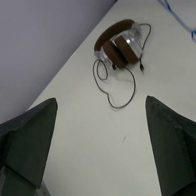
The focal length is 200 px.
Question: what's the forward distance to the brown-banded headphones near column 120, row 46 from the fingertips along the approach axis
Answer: Around 0.289 m forward.

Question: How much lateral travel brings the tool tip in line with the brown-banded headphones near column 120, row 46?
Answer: Looks like 0.036 m right.

